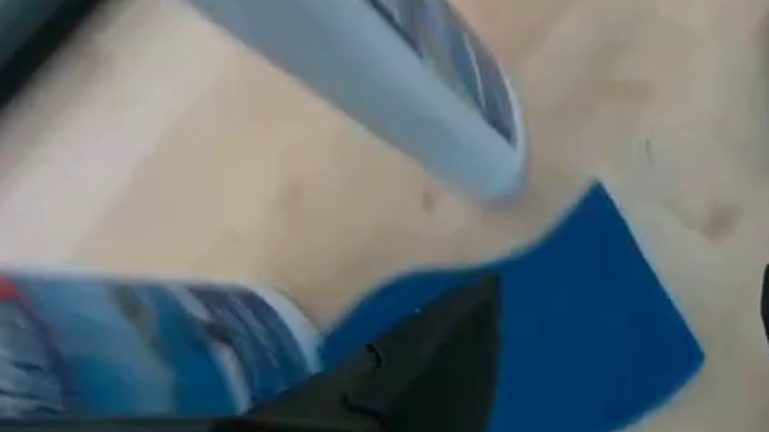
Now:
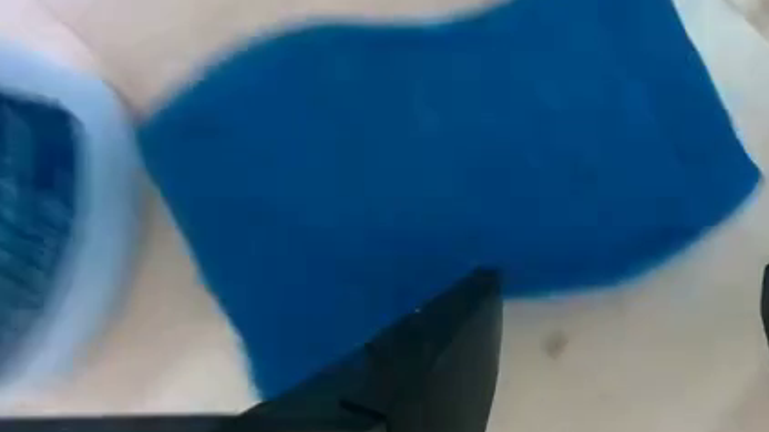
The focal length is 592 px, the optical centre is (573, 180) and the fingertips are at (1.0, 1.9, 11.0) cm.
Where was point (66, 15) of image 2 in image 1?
[273, 268]
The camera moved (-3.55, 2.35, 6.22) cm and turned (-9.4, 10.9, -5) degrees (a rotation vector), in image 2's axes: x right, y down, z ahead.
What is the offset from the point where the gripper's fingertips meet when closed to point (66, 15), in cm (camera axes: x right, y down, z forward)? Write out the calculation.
Match in image 1: (273, 268)
Lens distortion: small
Corrected for the turn = (273, 268) rotated by (9.4, -10.9, 5) degrees = (114, 140)
Disparity in y = 140 − 15 = 125 px
Pixels from centre = 140 − 180 = -40 px
Depth = (focal length × move down − pixels from centre × move ahead) / disparity = (592 × 2.35 − (-40) × 6.22) / 125 = (1391.2 − (-248.8)) / 125 = 1640 / 125 = 13.1 cm
Right of the camera ≈ -11.4 cm
Down from the camera ≈ -3.7 cm
From the fingertips = (right, down, depth) − fingertips = (-11.4, -3.7, 13.1) − (1.0, 1.9, 11.0) = (-12.4, -5.6, 2.1) cm
Is that point where the fingertips would close? no
